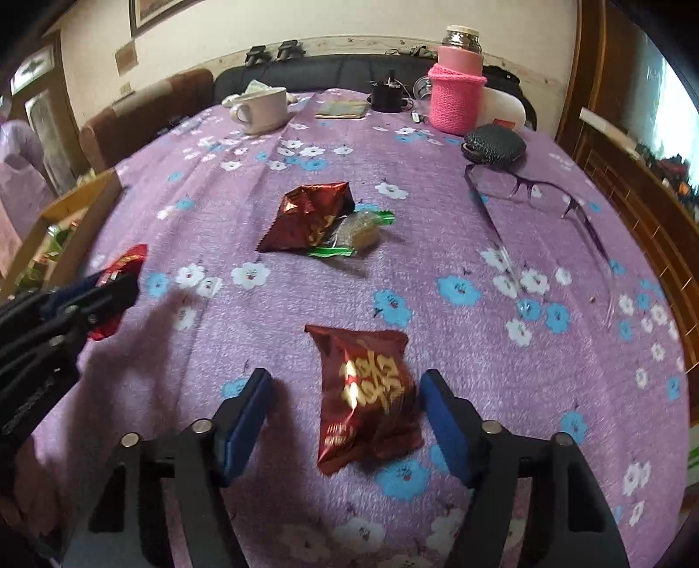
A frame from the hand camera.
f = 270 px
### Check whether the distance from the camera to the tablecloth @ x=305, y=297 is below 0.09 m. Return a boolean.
False

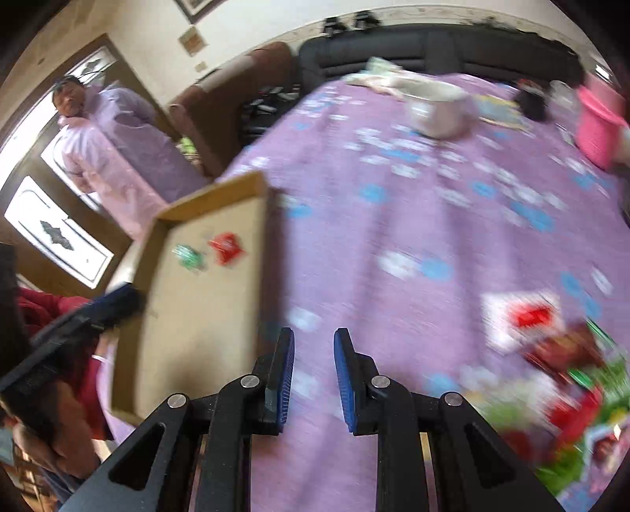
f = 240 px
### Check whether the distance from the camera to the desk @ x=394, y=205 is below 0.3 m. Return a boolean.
True

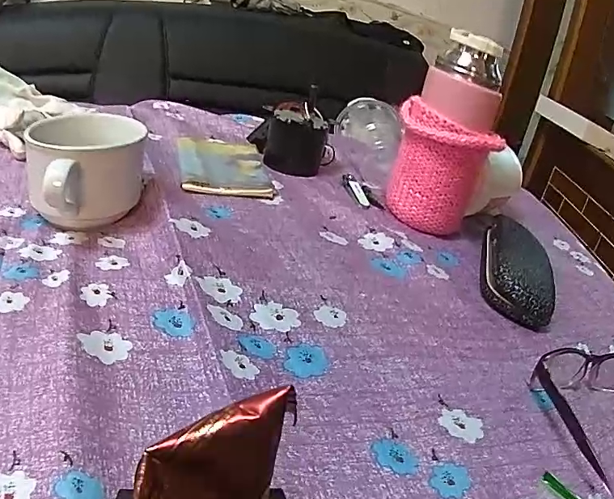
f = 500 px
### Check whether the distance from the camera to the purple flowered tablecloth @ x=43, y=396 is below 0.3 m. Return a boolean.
True

